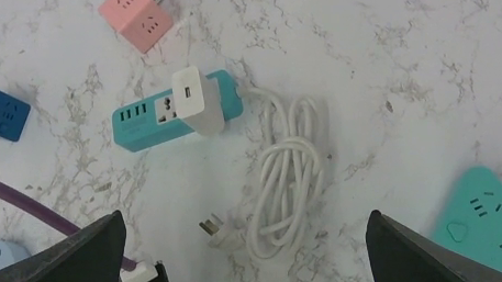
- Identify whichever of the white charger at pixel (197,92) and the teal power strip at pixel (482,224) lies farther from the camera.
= white charger
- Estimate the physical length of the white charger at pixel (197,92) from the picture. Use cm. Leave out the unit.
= 7.5
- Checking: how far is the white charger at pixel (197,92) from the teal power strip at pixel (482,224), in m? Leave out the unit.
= 0.285
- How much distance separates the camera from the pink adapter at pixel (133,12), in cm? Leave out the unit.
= 52.6
